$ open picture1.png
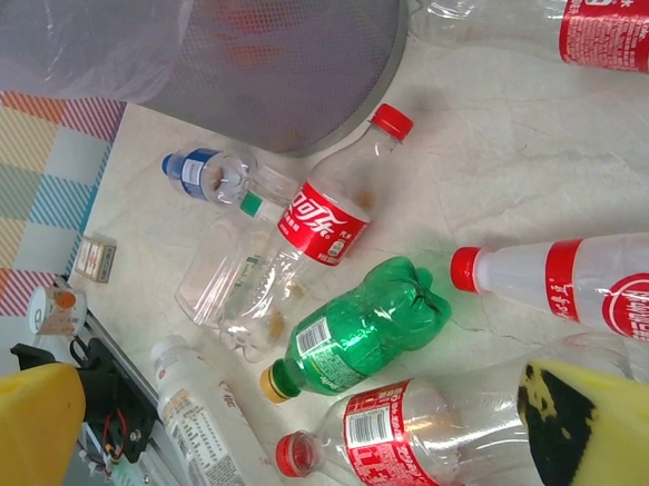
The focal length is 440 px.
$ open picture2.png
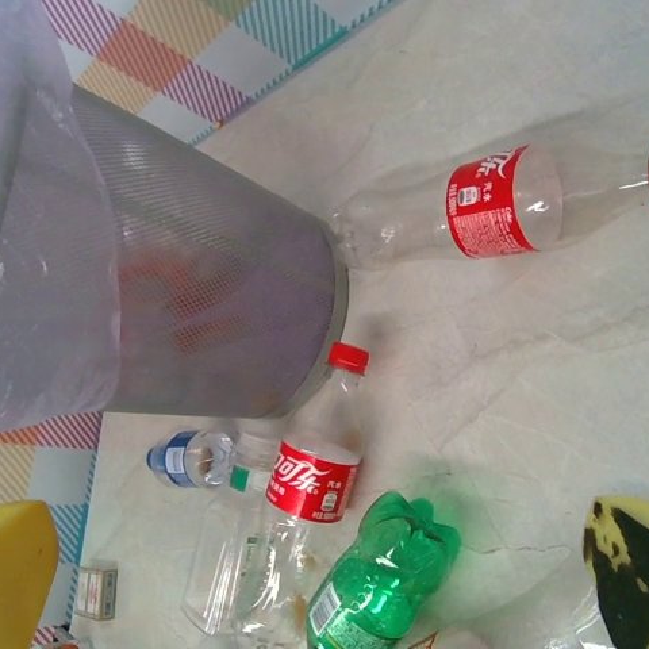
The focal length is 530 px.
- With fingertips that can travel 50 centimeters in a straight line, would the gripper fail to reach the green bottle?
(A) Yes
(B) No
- B
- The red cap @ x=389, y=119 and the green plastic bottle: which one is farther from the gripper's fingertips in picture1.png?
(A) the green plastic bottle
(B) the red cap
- B
